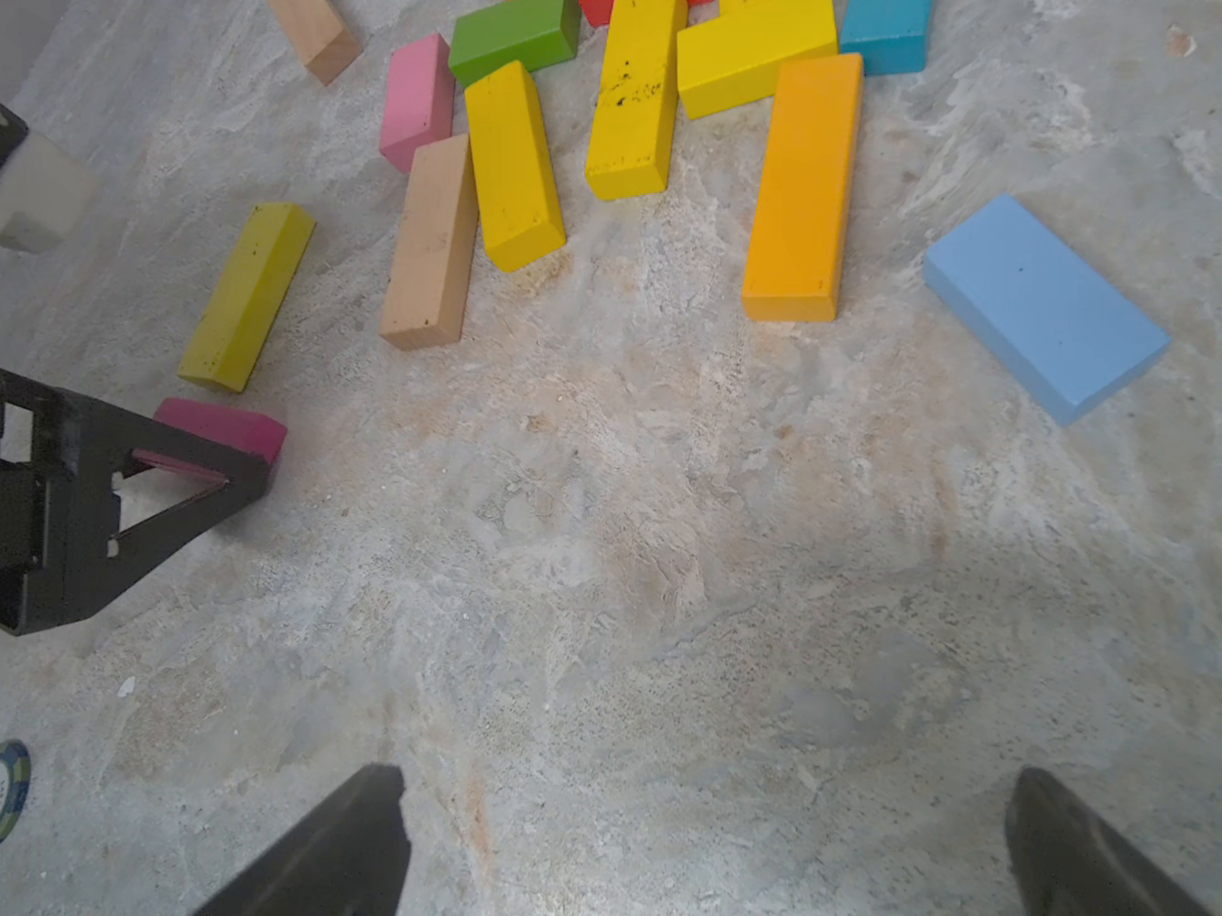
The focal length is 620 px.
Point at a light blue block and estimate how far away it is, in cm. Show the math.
Pixel: (1045, 311)
Endpoints: (963, 222), (1120, 386)
Span in the image = sqrt((1120 - 963)^2 + (386 - 222)^2) = 227 px
True span: about 6.1 cm
Depth = focal length * true span / span in the image = 620 * 6.1 / 227 = 16.7 cm
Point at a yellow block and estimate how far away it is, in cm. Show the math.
Pixel: (240, 315)
Endpoints: (207, 387), (287, 203)
Span in the image = sqrt((287 - 207)^2 + (387 - 203)^2) = 201 px
True span: about 9.1 cm
Depth = focal length * true span / span in the image = 620 * 9.1 / 201 = 28.1 cm
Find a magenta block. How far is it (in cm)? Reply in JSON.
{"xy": [423, 86], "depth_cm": 29.8}
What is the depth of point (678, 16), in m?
0.256
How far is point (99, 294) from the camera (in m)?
0.365
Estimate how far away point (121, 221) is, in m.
0.384
